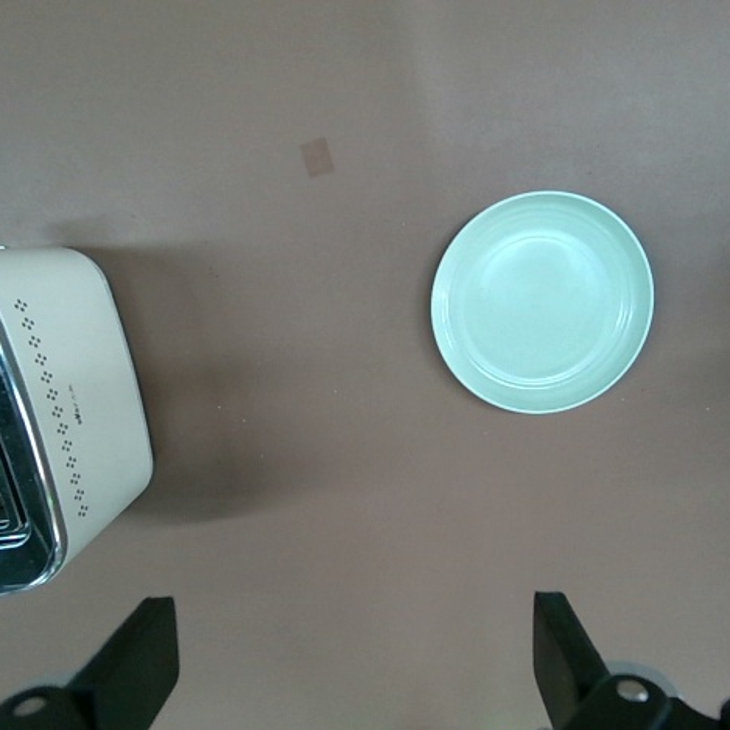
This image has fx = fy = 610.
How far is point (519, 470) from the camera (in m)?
0.598
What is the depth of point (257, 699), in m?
0.663
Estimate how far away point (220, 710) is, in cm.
66.8
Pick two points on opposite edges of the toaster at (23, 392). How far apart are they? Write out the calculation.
Physical span ~ 25.4 cm
Edge pixels: (23, 249), (23, 589)
Span in pixels = 589 - 249 = 340 px
